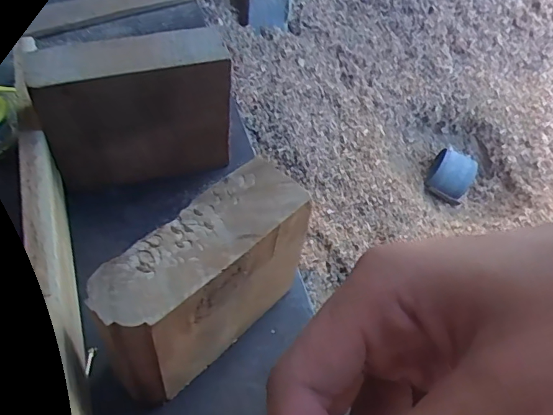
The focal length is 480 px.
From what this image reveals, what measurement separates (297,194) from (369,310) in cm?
9.3

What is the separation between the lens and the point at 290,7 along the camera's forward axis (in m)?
1.506

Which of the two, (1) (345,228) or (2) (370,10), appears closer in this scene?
(1) (345,228)

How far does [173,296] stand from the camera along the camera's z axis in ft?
0.615

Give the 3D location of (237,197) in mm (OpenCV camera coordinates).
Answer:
(-18, -4, 223)

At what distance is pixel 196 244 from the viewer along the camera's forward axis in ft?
0.671

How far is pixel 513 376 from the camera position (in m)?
0.125

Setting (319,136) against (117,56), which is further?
(319,136)

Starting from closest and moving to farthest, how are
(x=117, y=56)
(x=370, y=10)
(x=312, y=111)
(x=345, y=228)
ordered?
(x=117, y=56), (x=345, y=228), (x=312, y=111), (x=370, y=10)

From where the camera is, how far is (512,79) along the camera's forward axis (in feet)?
5.242

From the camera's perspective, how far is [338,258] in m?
1.184

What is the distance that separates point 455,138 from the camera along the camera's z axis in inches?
59.76

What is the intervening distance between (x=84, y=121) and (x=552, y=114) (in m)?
1.649

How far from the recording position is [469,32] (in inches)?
61.46

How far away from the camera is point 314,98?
1400 mm

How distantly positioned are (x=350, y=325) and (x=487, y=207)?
1.422 metres

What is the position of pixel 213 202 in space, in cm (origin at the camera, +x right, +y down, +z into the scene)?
(-2.9, -0.2, 22.0)

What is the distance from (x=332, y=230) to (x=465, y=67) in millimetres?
749

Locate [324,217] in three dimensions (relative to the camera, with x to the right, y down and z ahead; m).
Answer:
(0.126, 0.025, 1.255)

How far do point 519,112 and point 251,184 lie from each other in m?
1.526

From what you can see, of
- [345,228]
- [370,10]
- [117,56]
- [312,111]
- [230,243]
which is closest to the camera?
[230,243]

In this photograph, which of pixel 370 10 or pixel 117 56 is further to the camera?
pixel 370 10

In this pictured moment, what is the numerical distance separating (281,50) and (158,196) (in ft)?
3.839
